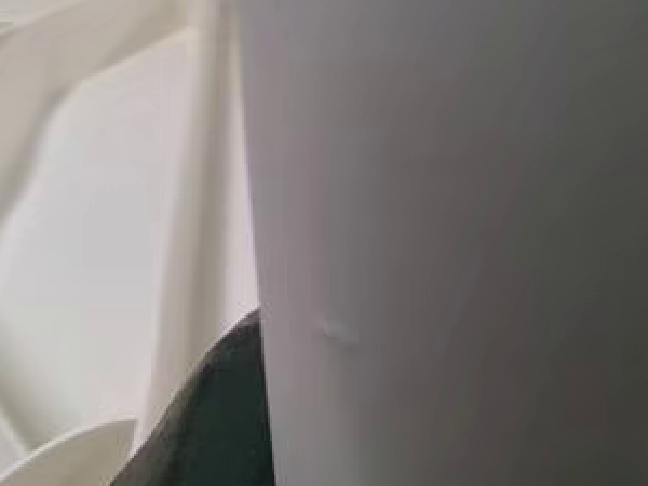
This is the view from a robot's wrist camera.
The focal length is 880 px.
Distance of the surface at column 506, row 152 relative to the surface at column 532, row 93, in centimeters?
It's about 0.4 centimeters.
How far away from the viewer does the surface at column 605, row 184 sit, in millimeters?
It's 50 millimeters away.
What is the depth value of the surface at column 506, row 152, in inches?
That's 2.0 inches.
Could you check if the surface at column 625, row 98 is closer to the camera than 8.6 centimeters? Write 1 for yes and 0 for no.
1
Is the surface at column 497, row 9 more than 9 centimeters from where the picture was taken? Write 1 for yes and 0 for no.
0
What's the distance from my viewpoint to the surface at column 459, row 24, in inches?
About 2.0 inches from the camera.
